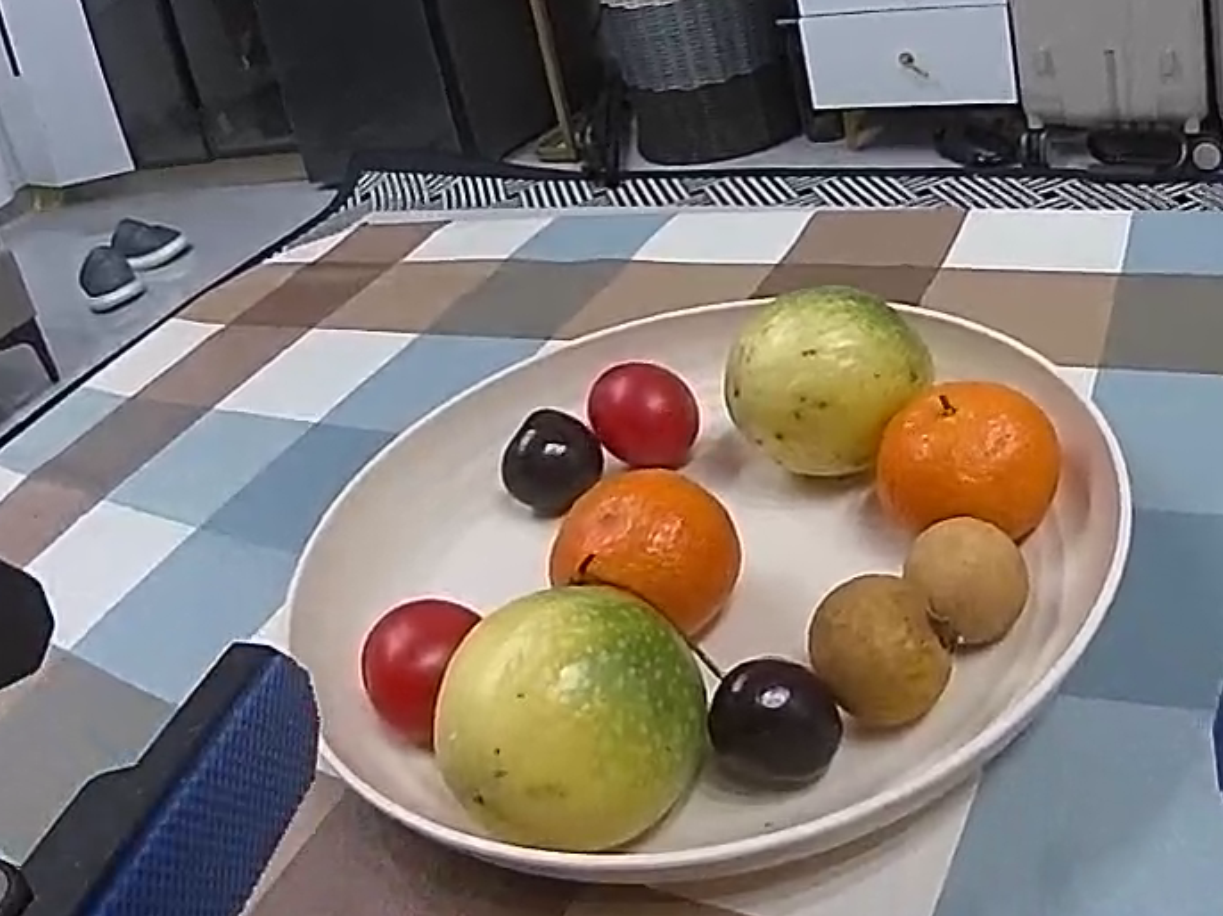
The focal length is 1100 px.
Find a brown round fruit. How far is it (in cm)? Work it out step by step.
Location: (869, 638)
Endpoints: (837, 587), (917, 720)
Span in the image = √((917 - 837)² + (720 - 587)²) = 155 px
True span ≈ 3.1 cm
Distance from the camera = focal length × true span / span in the image = 1100 × 3.1 / 155 = 22.0 cm
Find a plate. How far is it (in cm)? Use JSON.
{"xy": [423, 519], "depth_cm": 28.7}
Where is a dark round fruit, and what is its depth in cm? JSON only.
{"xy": [769, 720], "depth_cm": 19.0}
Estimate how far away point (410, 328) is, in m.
0.428
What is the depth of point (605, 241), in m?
0.470
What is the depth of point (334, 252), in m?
0.530
